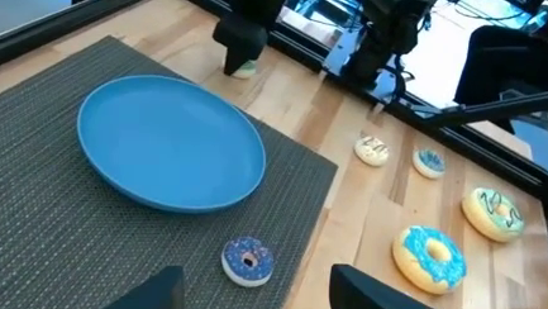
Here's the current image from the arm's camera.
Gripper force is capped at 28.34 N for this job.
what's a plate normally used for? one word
Serving
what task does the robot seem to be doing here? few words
Picking up toy donuts, likely to plate them
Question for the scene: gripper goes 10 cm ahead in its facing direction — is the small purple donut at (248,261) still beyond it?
Yes
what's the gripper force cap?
28.34 N
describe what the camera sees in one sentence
A blue plate and a small purple-blue toy donut sit on a dark woven mat, with more toy donuts on the wooden table to the right and robot parts around the edges.
